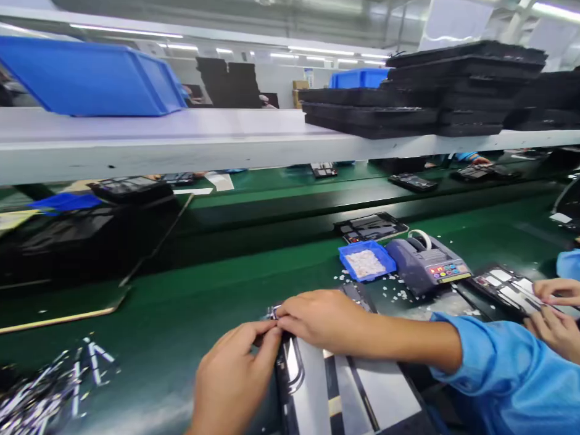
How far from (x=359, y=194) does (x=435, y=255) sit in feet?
1.917

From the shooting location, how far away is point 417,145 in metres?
0.331

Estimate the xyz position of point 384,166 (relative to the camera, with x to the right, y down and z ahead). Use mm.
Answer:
(658, -480, 1260)

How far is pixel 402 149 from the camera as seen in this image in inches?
13.25

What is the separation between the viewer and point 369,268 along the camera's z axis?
54.4cm

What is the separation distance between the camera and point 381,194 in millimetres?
916

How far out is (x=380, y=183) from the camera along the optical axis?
3.336 feet

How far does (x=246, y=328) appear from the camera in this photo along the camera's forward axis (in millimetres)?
260

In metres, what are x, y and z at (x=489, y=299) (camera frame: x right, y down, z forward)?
(0.513, 0.285, 0.398)

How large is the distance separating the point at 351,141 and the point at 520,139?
0.451 metres

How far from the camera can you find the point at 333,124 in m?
0.357

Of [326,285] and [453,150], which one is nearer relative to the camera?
[453,150]

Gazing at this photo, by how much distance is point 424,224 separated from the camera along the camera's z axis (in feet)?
2.270

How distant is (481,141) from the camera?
1.098ft

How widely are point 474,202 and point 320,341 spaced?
1133 mm

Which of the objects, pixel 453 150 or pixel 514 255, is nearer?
pixel 453 150

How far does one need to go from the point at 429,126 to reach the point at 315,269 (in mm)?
520

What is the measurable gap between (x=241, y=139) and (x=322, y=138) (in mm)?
117

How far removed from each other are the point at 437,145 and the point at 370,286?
0.480 m

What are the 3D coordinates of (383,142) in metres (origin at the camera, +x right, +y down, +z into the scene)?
(0.163, -0.176, 0.317)
